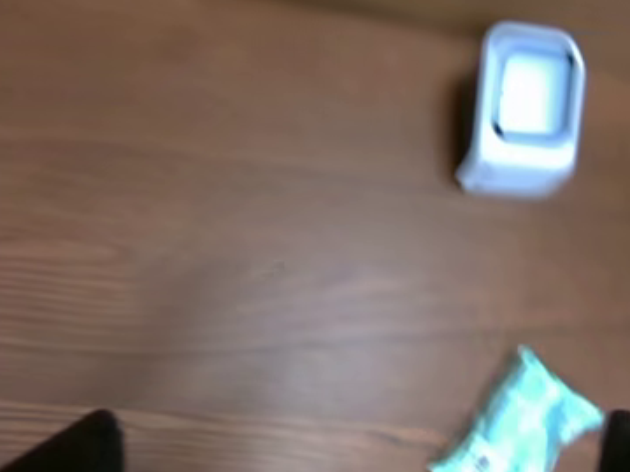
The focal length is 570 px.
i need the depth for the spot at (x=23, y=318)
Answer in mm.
438 millimetres

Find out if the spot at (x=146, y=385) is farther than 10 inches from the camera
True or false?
true

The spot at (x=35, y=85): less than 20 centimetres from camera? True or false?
false

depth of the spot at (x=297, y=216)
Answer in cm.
49.1 centimetres

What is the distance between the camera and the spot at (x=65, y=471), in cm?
7.9 centimetres

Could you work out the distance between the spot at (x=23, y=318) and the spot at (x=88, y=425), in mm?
397 millimetres

